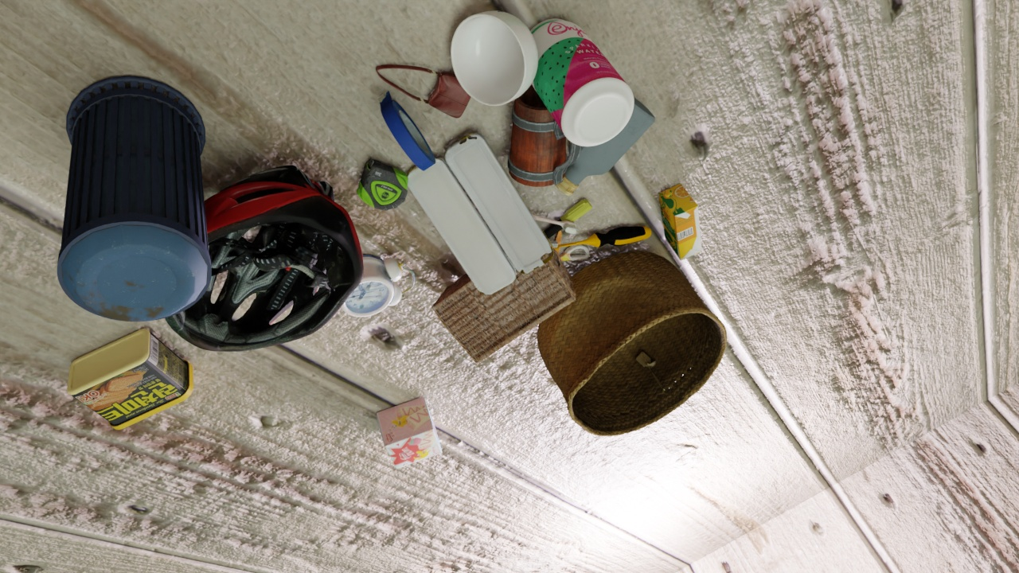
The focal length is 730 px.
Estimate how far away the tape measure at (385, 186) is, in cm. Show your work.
Edge pixels: (360, 177), (407, 194)
True size: about 6.7 cm
Size in the image = sqrt((407 - 360)^2 + (194 - 177)^2) = 50 px
Depth = focal length * true size / size in the image = 730 * 6.7 / 50 = 97.8 cm
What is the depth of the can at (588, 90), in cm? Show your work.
Edge pixels: (538, 22), (614, 137)
True size: about 16.3 cm
Size in the image = sqrt((614 - 538)^2 + (137 - 22)^2) = 138 px
Depth = focal length * true size / size in the image = 730 * 16.3 / 138 = 86.2 cm
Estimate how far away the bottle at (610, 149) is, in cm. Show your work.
Edge pixels: (556, 185), (651, 112)
True size: about 16.9 cm
Size in the image = sqrt((651 - 556)^2 + (185 - 112)^2) = 120 px
Depth = focal length * true size / size in the image = 730 * 16.9 / 120 = 102.8 cm
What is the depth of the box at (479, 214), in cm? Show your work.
Edge pixels: (448, 148), (529, 272)
True size: about 20.4 cm
Size in the image = sqrt((529 - 448)^2 + (272 - 148)^2) = 148 px
Depth = focal length * true size / size in the image = 730 * 20.4 / 148 = 100.6 cm
